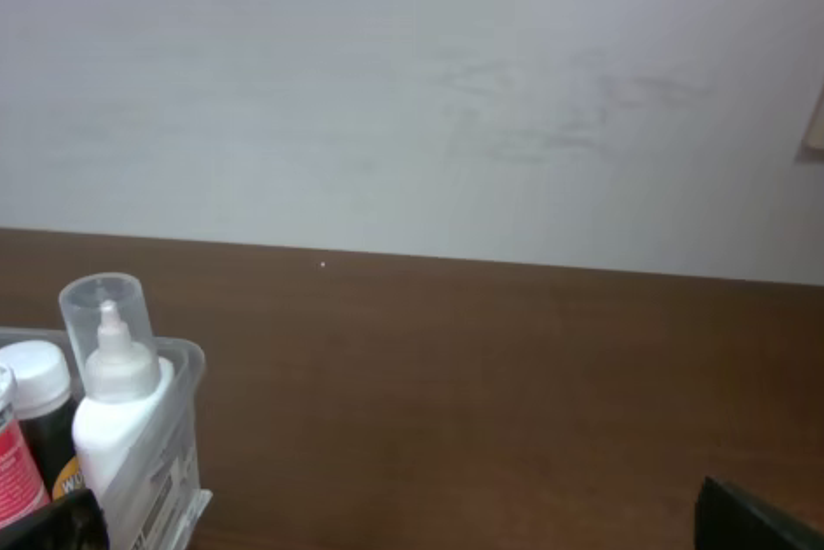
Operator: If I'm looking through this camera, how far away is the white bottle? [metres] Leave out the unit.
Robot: 0.228
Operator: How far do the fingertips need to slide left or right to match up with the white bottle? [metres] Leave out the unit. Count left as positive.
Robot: +0.101
